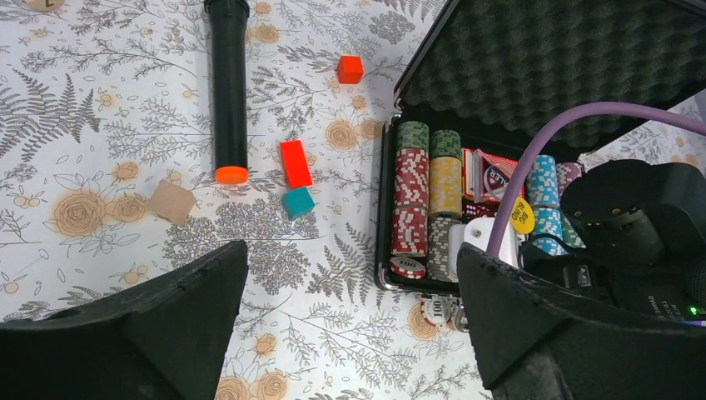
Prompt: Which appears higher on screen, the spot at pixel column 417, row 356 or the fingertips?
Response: The fingertips are higher in the image.

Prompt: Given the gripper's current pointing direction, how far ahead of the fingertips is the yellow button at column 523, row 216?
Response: Looking down the gripper's axis, the fingertips are behind the yellow button at column 523, row 216 by 18.3 centimetres.

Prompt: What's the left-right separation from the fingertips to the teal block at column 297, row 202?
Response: Measured sideways from the fingers, the position of the teal block at column 297, row 202 is 5.8 centimetres to the left.

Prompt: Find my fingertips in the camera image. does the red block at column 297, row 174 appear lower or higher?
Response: In the camera image, the red block at column 297, row 174 appears higher than the fingertips.

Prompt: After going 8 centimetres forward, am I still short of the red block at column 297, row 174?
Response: yes

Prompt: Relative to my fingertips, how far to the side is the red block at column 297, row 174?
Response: Measured left/right from the fingertips, the red block at column 297, row 174 sits 6.0 centimetres to the left.

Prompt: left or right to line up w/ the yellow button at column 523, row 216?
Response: In this image, the yellow button at column 523, row 216 sits on the gripper's right.

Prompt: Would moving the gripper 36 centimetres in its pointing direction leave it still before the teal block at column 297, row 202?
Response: no

